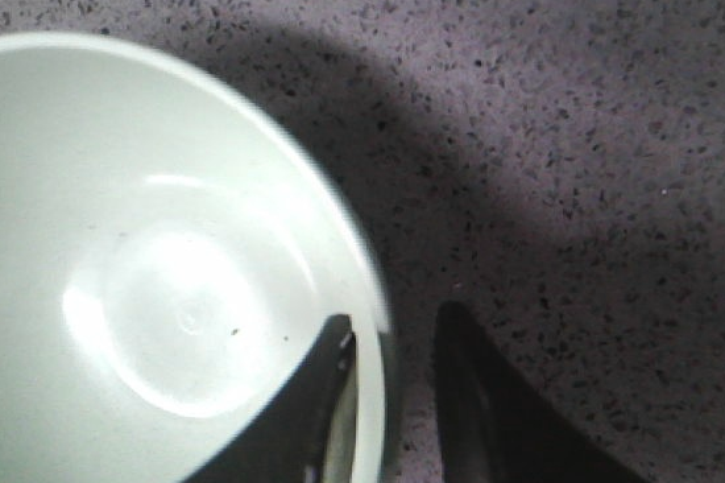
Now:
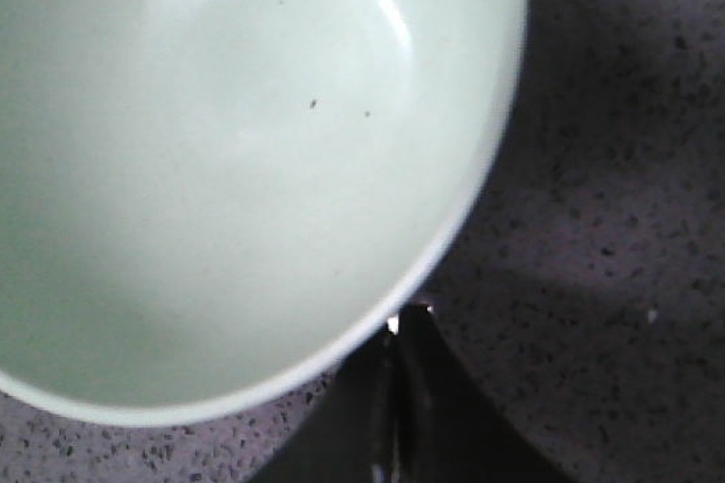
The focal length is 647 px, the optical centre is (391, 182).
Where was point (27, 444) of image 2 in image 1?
out of view
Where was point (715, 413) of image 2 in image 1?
out of view
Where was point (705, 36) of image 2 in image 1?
[564, 303]
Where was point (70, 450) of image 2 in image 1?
out of view
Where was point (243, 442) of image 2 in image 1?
out of view
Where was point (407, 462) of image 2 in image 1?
on the gripper
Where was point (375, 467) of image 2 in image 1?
on the gripper
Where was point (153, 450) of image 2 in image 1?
out of view
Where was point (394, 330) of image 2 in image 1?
on the gripper
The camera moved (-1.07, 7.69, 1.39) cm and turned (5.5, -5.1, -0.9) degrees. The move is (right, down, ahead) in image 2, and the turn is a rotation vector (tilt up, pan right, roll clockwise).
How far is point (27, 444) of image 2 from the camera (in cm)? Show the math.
Same point in image 1: out of view, so can't triangulate
Estimated depth ≈ 17.5 cm
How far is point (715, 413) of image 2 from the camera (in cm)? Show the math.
Same point in image 1: out of view, so can't triangulate
Estimated depth ≈ 13.3 cm
